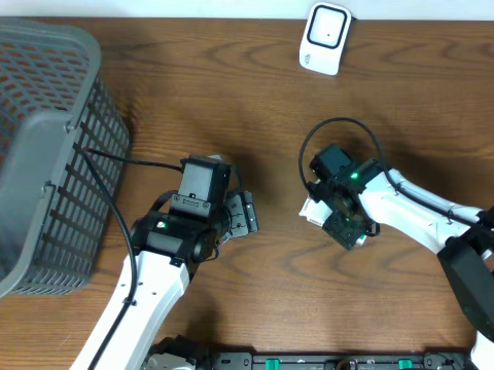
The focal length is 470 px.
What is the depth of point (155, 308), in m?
0.486
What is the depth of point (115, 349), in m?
0.447
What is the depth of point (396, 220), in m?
0.594
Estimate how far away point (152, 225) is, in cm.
53.4
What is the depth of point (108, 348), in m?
0.446
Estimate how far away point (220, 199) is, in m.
0.613
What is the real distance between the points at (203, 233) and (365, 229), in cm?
34.9
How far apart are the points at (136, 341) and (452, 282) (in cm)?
32.6
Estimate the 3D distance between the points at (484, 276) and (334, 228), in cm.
37.8
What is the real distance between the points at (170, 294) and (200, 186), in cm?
13.8
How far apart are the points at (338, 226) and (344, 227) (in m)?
0.011
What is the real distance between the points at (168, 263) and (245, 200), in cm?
23.8
